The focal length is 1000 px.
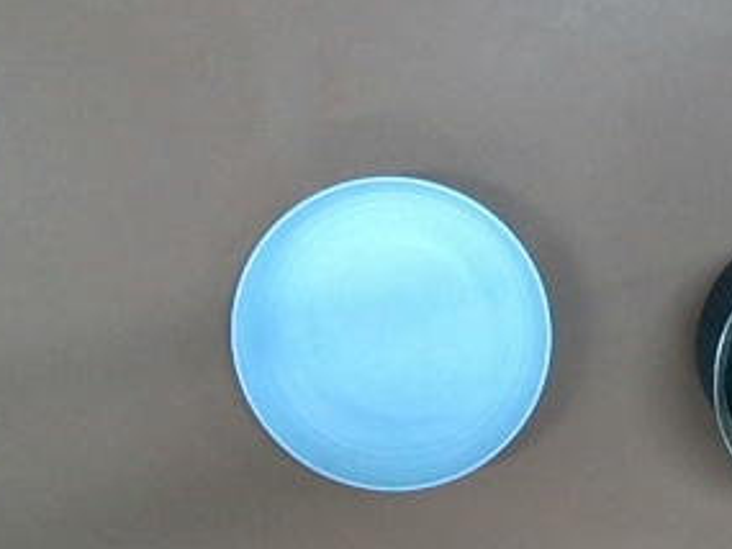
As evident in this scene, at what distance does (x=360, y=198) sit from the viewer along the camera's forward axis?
629 millimetres

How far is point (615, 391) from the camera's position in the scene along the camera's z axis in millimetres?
635

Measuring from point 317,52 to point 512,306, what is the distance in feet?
0.656

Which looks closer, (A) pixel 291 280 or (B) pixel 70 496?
(A) pixel 291 280

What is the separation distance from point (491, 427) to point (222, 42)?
11.62 inches

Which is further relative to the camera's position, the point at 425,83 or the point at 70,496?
the point at 70,496

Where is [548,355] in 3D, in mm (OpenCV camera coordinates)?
(113, 50, 608)

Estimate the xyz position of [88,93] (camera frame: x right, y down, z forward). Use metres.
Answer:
(-0.170, -0.113, 0.649)

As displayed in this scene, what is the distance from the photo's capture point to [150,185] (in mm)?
654

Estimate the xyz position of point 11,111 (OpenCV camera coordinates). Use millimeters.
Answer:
(-219, -102, 658)

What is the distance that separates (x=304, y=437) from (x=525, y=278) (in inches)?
6.88

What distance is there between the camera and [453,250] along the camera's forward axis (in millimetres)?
631

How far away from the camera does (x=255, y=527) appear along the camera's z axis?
683 mm

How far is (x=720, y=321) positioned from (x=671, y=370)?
0.079 metres

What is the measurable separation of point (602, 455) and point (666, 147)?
0.676ft

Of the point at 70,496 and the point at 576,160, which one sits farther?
the point at 70,496

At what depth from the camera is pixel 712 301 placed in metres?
0.596

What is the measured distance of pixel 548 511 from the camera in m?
0.654

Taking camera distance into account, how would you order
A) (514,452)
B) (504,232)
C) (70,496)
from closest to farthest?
(504,232) < (514,452) < (70,496)

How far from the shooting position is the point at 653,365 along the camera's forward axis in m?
0.629

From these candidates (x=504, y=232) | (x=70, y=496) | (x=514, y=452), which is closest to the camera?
(x=504, y=232)

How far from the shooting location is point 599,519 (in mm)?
650

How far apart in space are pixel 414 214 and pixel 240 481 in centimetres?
21.6
